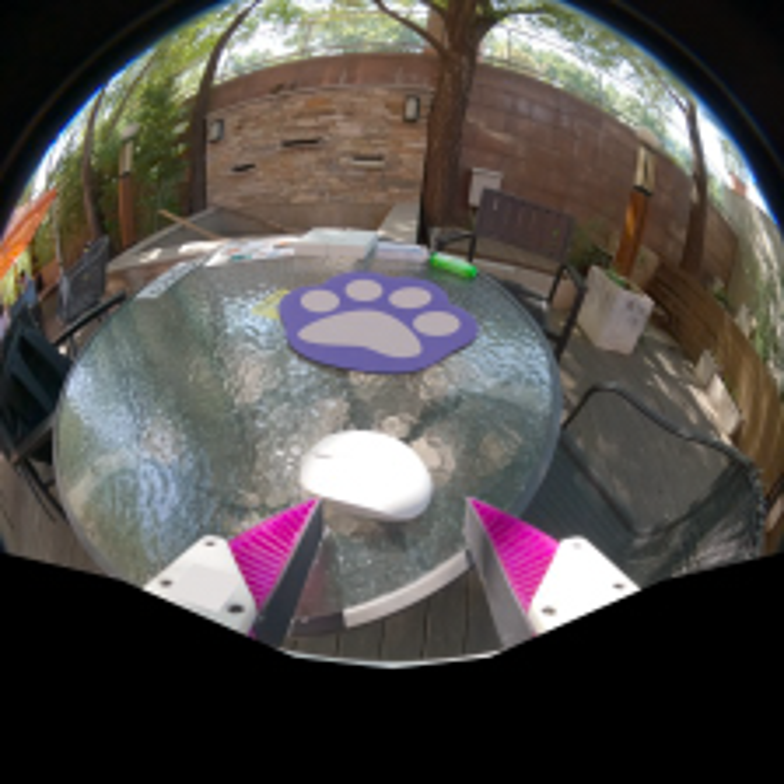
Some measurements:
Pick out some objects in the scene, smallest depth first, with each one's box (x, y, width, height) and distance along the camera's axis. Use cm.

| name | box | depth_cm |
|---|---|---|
| white computer mouse | [301, 430, 133, 92] | 20.0 |
| purple paw placemat | [280, 273, 196, 101] | 38.5 |
| green marker | [430, 252, 46, 28] | 54.5 |
| black mesh patio chair | [438, 189, 146, 171] | 119.3 |
| white planter | [578, 266, 76, 88] | 168.4 |

